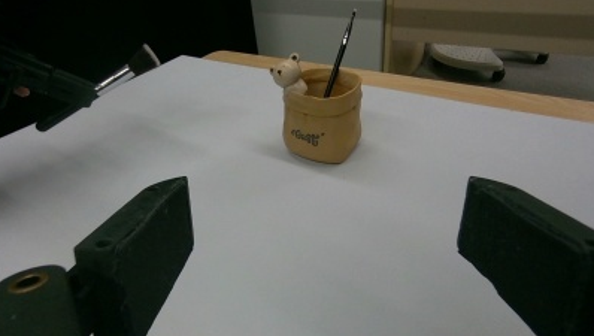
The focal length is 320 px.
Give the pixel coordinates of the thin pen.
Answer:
[339,53]

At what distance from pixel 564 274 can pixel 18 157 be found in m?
0.555

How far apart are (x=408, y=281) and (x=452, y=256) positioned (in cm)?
4.2

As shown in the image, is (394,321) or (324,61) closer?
(394,321)

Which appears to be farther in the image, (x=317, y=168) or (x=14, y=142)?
(x=14, y=142)

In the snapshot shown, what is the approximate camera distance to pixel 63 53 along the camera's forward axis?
3.645ft

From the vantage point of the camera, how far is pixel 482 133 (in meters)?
0.353

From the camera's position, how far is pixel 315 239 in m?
0.265

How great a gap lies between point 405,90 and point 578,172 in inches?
9.88

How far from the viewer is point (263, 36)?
1.777 meters

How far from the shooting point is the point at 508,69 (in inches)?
68.74

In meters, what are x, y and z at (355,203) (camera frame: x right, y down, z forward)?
(0.053, 0.032, 0.291)

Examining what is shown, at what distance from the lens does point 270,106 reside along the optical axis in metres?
0.456

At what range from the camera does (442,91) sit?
0.474 m

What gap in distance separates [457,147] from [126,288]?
34.6 cm

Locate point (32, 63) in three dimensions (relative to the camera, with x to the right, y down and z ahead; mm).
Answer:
(-267, -105, 324)

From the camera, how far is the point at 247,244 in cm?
26.9
